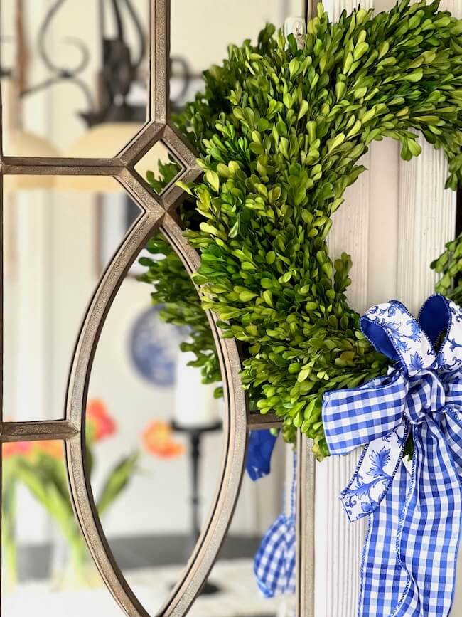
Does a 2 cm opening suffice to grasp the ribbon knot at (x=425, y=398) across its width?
nope

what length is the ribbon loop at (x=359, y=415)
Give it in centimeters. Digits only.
9.6

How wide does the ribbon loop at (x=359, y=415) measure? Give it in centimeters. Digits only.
5.7

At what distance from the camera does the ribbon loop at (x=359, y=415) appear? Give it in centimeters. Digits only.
113.5

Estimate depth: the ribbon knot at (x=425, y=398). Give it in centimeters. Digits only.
115.5

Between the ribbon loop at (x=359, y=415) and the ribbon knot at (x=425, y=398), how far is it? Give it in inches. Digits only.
3.0

